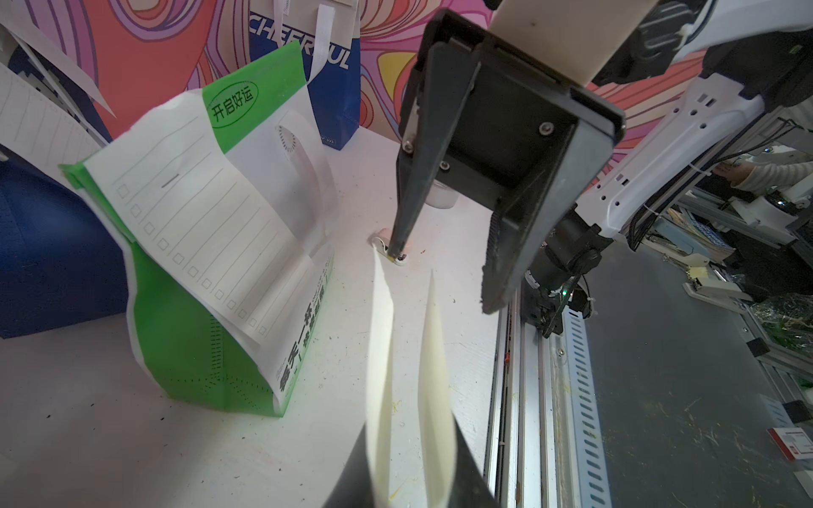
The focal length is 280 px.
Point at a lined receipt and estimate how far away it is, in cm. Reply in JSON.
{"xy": [199, 217], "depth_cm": 15.4}
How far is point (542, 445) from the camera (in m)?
0.351
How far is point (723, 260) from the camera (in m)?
0.721
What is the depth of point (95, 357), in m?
0.288
